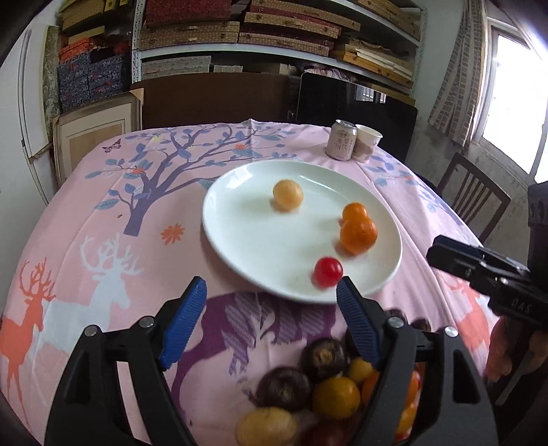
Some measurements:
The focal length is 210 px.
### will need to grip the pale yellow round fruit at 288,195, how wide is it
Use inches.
1.7

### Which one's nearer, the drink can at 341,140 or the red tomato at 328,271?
red tomato

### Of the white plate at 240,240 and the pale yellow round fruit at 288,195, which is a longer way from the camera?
pale yellow round fruit

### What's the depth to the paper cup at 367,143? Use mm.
447

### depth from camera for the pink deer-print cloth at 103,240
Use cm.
20.9

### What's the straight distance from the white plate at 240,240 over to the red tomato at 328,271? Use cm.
10.3

